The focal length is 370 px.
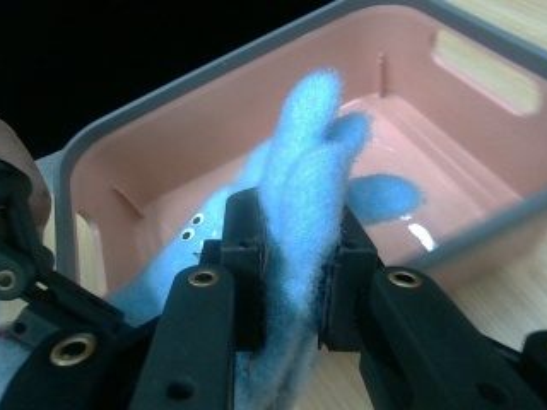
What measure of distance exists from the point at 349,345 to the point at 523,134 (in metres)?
0.197

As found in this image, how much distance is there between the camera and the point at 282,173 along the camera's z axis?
9.1 cm

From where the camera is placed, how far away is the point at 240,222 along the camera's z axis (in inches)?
3.30

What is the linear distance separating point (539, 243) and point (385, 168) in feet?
0.335

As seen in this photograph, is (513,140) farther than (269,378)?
Yes

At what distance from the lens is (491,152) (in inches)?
9.75

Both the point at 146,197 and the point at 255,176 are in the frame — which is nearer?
the point at 255,176

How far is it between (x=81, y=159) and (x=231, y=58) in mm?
128

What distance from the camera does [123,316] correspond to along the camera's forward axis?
0.293 ft

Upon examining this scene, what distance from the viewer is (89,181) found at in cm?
25.5

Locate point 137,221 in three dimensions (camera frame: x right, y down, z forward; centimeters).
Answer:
(-11.3, 1.4, 30.2)

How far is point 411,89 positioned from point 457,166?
0.073 m

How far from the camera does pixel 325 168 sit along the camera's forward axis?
0.083 metres

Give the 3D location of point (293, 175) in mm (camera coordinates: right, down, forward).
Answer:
(4, -7, 86)

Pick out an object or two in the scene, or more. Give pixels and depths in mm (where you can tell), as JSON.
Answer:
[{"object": "pink bin", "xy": [482, 77]}, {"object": "shark", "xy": [310, 128], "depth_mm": 92}]

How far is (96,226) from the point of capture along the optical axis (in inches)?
9.62

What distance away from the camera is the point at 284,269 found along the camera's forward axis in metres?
0.081

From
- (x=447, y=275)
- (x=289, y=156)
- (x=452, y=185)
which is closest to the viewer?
(x=289, y=156)
